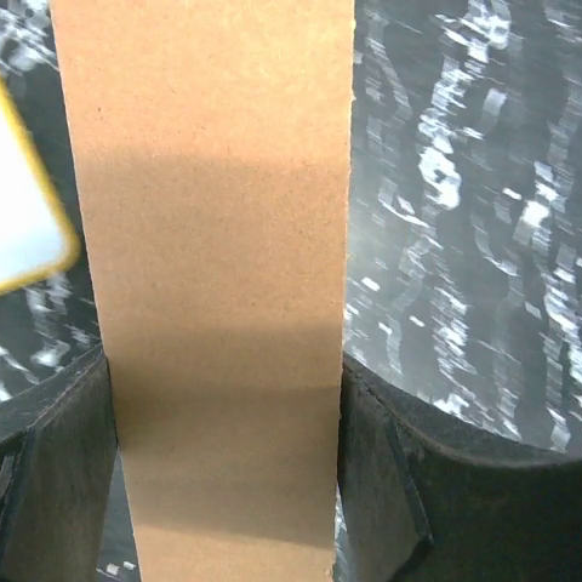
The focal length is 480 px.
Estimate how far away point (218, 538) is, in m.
0.136
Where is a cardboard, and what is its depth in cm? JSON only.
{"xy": [209, 108], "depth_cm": 9.7}
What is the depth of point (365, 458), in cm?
10.3
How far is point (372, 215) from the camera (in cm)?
35.3
